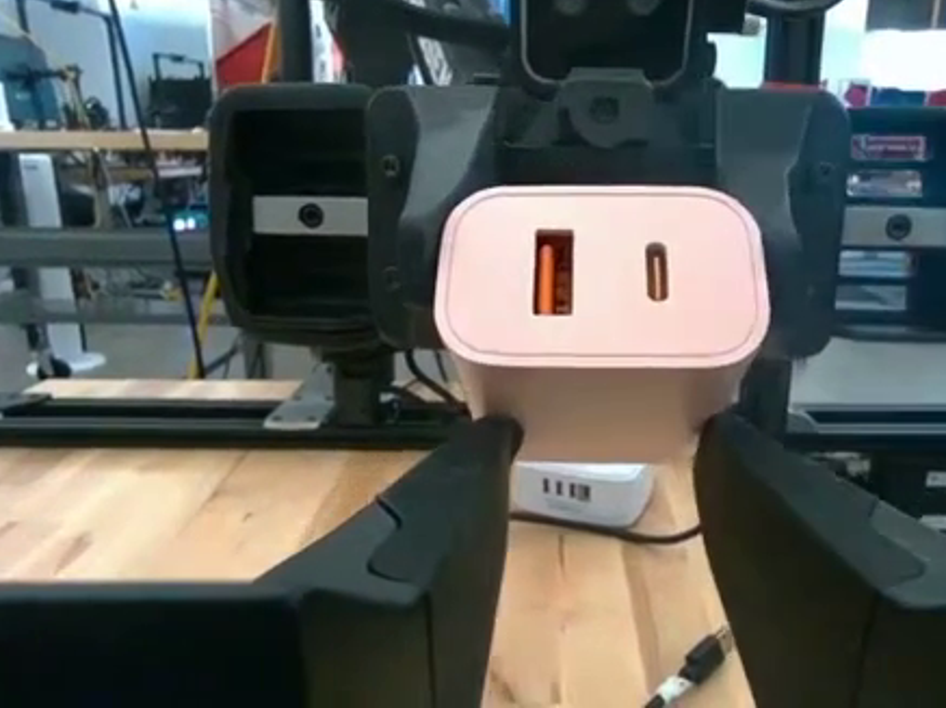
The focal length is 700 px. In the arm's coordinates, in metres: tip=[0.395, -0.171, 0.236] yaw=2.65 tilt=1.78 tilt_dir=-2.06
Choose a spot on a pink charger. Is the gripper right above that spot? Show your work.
Pink charger: pixel (602, 273)
Spot straight below the gripper: (611, 446)
Offset right in the image ≈ -0.002 m
Offset up in the image ≈ -0.010 m, after correcting for the viewing angle (in raw pixels, the point is above the landing spot)
Image right, in the arm's axes = (cos(yaw), sin(yaw)) = (cos(2.65), sin(2.65)) = (-0.882, 0.472)
Image up, in the arm's axes = (-sin(yaw), cos(yaw)) = (-0.472, -0.882)
Move = offset right × image right + offset up × image up = -0.002 × (-0.882, 0.472) + (-0.010) × (-0.472, -0.882) = (0.006, 0.008) m
Target = tip + move = (0.395, -0.171) + (0.006, 0.008) = (0.401, -0.163) m
Length of the move = √(0.006² + 0.008²) = 0.010 m
Lined up (within 0.02 m)? 0.010 < 0.02, so yes
